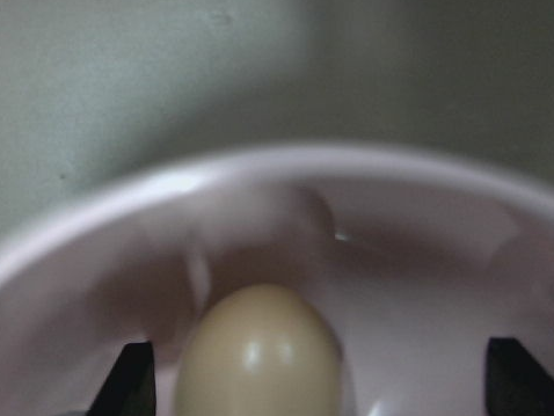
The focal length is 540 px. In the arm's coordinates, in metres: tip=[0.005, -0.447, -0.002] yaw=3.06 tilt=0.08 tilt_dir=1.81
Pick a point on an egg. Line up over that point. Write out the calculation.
Egg: pixel (259, 362)
Where the gripper would land: (314, 354)
Offset right in the picture: about -0.016 m
Offset up in the picture: about 0.015 m
Picture right, in the arm's axes = (cos(yaw), sin(yaw)) = (cos(3.06), sin(3.06)) = (-0.997, 0.082)
Picture up, in the arm's axes = (-sin(yaw), cos(yaw)) = (-0.082, -0.997)
Move = offset right * picture right + offset up * picture up = -0.016 * (-0.997, 0.082) + 0.015 * (-0.082, -0.997) = (0.015, -0.016) m
Target = tip + move = (0.005, -0.447) + (0.015, -0.016) = (0.020, -0.463) m
Distance to move = sqrt(0.015^2 + (-0.016)^2) = 0.022 m
Lined up before the move (within 0.02 m)? 0.022 >= 0.02, so no
